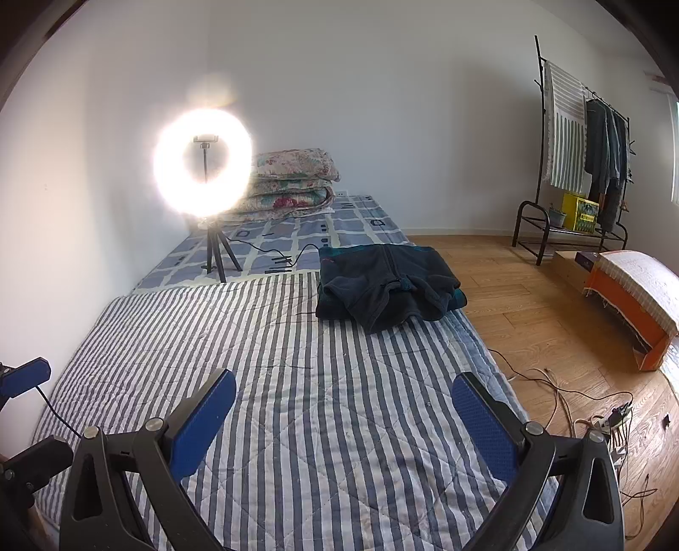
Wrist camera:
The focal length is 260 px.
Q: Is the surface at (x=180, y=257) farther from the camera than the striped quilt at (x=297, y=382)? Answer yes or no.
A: Yes.
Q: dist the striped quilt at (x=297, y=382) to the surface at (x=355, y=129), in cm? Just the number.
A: 159.5
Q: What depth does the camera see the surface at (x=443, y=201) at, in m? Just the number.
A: 1.743
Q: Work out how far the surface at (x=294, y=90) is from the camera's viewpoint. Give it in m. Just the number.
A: 1.245
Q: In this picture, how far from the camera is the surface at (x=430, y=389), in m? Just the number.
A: 0.377
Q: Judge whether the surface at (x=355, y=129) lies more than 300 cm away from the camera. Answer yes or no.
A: No.
